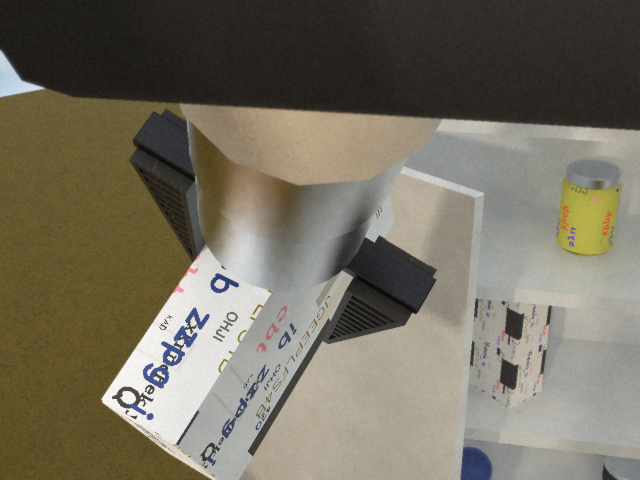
Distance of the spot at 201,403 from the lens in centimetres? Number only.
39.0
Identify the one closer to the camera: the spot at 169,145 or the spot at 595,90.
spot at 595,90
Work out how far the spot at 239,61 is from the camera's viewpoint. Use centimetres. Number only.
13.7
Compare the depth of the spot at 197,45 and the spot at 266,421. Which is farther?
spot at 266,421
Is the spot at 1,145 less than 200cm out from the lens? Return a boolean.
False
The spot at 239,61 is how far from the spot at 169,145 in centimetres? Number only.
19.9
